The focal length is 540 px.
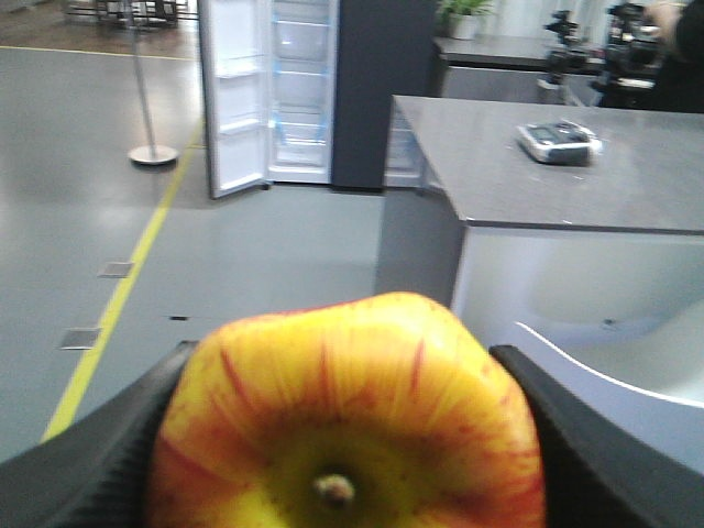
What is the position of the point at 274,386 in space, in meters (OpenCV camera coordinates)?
(-0.012, 0.022, 0.086)

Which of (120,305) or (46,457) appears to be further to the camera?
(120,305)

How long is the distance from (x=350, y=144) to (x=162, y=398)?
3039 mm

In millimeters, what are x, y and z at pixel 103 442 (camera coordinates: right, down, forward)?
(-36, 29, 80)

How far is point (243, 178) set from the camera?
301.4cm

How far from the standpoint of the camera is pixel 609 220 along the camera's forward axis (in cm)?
100.2

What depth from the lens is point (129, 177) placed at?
3.173 meters

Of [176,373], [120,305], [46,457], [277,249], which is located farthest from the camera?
[277,249]

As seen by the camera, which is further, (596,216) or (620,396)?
(596,216)

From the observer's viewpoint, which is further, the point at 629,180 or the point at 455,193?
the point at 629,180

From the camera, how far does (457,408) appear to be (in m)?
0.086

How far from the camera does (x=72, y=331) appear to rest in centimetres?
200.3

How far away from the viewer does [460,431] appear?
86mm

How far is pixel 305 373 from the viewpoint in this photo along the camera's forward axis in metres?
0.085

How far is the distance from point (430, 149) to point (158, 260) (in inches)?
62.64

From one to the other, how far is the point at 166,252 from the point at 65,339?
2.119 ft

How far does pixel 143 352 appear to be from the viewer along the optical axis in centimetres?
193.1

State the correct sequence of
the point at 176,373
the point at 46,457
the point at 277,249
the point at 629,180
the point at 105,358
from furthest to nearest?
the point at 277,249 → the point at 105,358 → the point at 629,180 → the point at 176,373 → the point at 46,457

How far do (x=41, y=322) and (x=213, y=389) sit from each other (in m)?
2.256

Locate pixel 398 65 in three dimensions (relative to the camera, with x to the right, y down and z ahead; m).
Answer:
(0.261, -0.950, 2.860)

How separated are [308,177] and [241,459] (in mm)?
3196

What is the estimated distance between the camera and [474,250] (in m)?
0.994

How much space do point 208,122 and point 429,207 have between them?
71.18 inches
